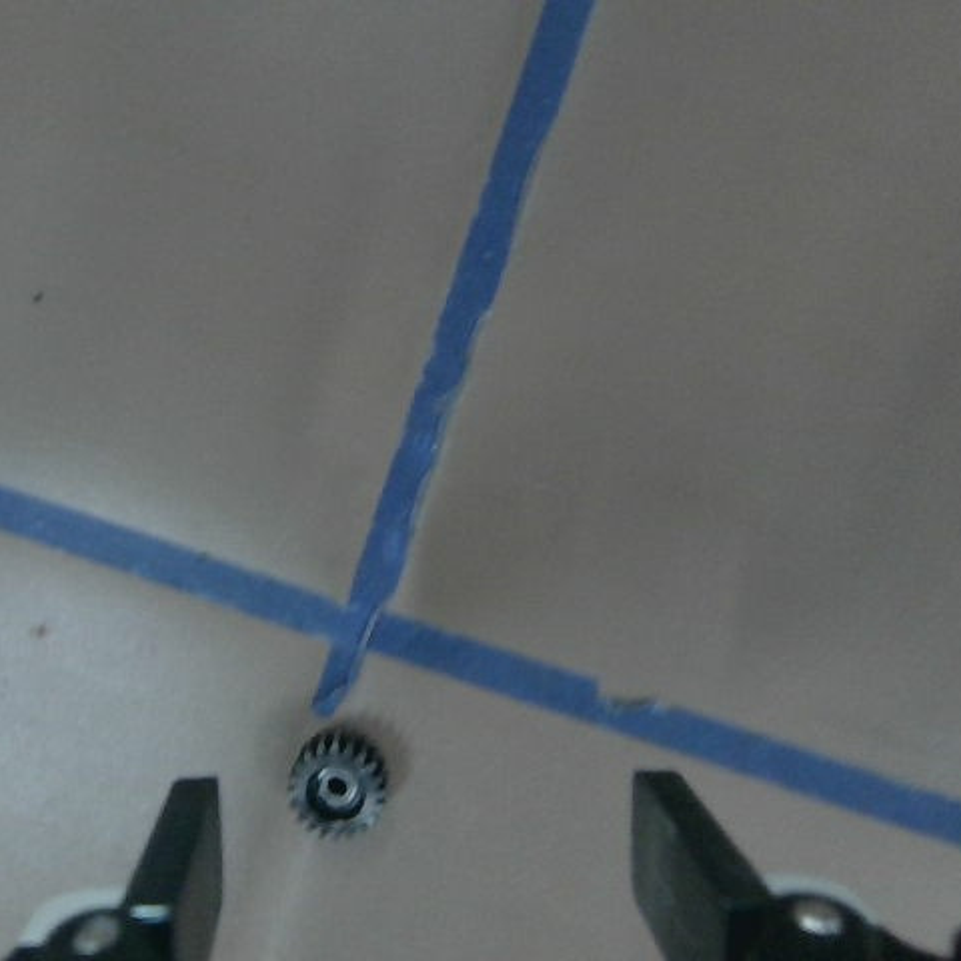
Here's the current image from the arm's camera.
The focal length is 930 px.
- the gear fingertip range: 61 mm
